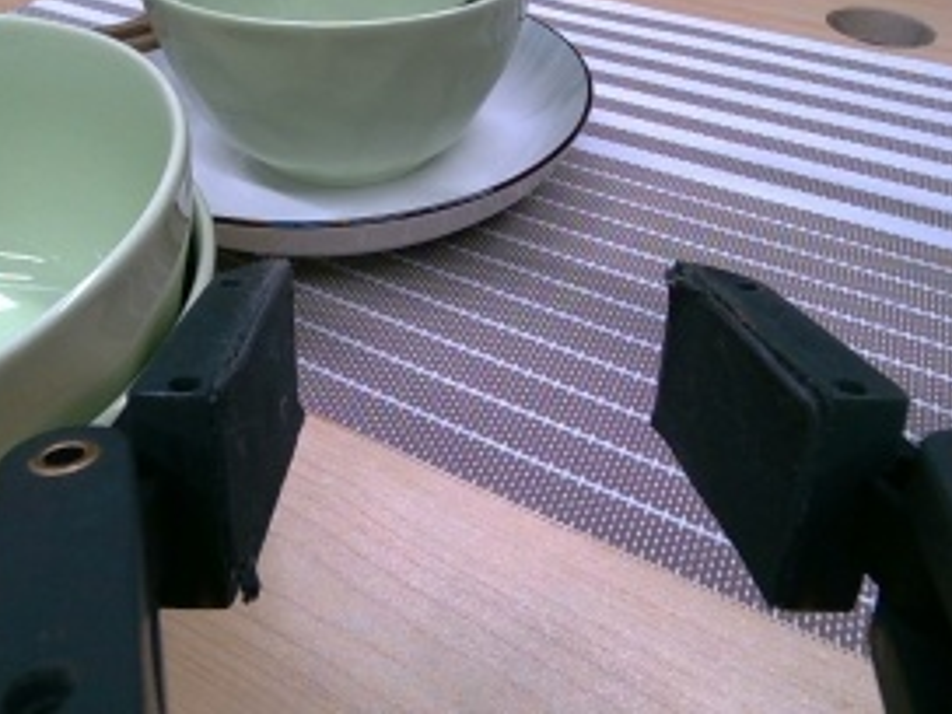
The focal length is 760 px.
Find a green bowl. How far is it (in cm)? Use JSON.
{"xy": [334, 50], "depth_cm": 19.0}
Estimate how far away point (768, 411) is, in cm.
8.0
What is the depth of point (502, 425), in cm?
18.8
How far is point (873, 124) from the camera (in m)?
0.299
